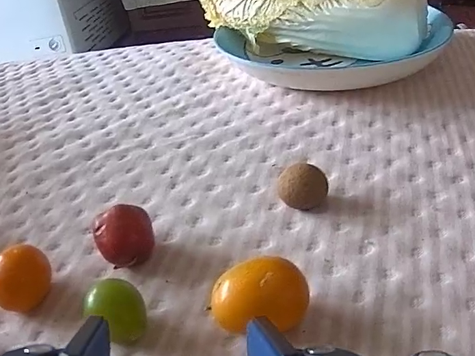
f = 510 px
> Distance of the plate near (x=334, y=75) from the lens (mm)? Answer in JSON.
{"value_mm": 321}
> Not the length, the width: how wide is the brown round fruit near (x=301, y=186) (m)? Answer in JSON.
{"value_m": 0.027}
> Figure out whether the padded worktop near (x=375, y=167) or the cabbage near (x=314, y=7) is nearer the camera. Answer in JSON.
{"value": "padded worktop"}
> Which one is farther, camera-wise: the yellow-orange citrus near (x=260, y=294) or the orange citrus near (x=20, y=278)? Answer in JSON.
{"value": "orange citrus"}
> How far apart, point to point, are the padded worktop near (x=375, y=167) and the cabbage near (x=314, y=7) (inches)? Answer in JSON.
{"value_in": 6.1}
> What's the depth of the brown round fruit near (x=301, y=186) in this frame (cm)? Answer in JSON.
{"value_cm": 25.0}
